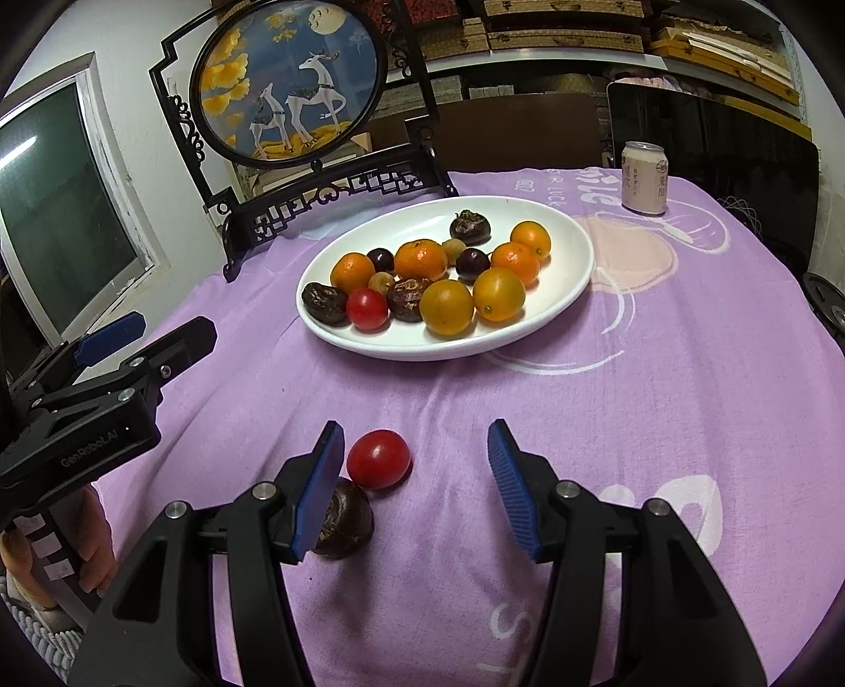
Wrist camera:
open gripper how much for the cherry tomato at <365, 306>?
31 millimeters

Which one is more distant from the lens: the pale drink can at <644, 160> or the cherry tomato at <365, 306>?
the pale drink can

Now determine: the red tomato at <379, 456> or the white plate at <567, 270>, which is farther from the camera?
the white plate

